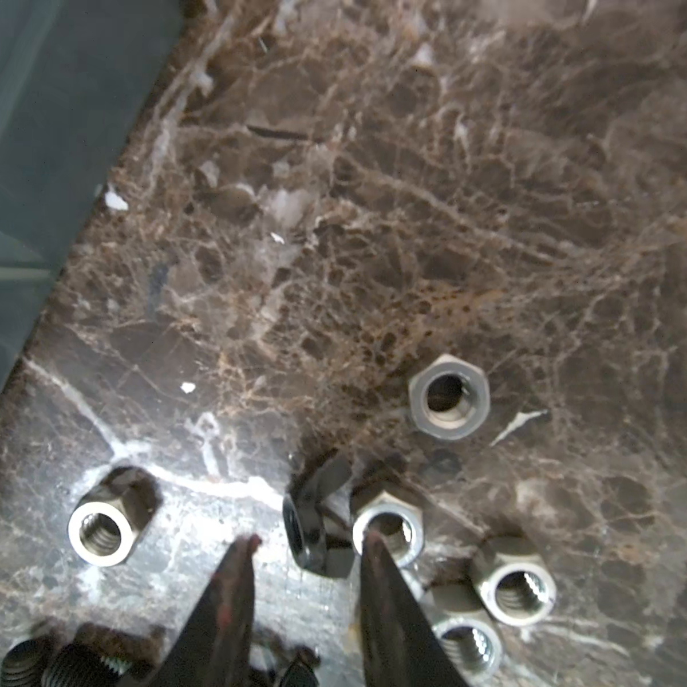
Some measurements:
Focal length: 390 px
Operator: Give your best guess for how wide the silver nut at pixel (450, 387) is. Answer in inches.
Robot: 0.9 inches
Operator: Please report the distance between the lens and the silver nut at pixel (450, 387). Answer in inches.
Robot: 4.5 inches
